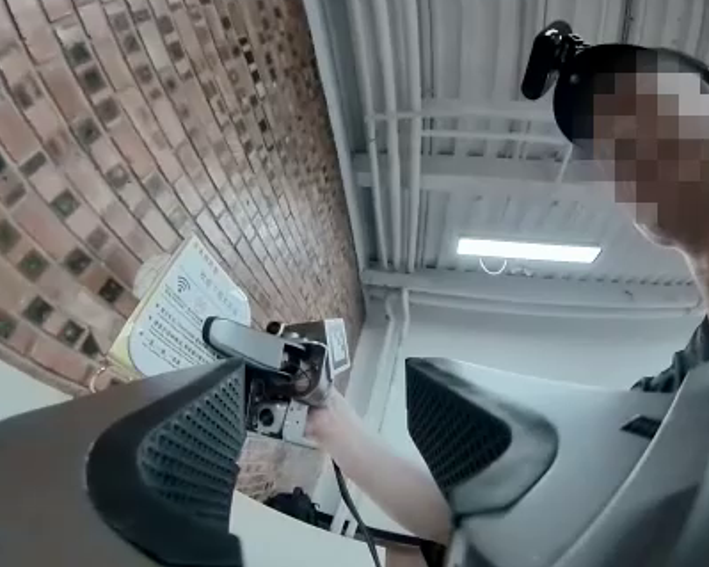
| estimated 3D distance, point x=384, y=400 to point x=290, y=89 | 280 centimeters |
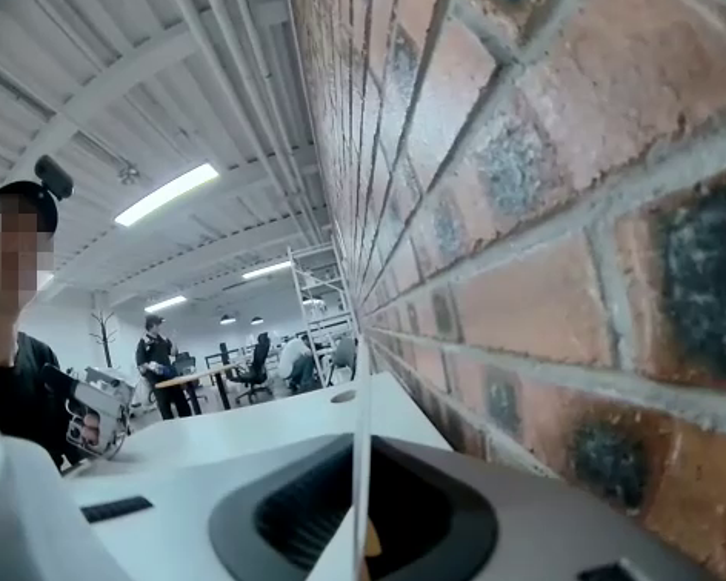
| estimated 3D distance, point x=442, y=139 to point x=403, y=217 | 12 centimeters |
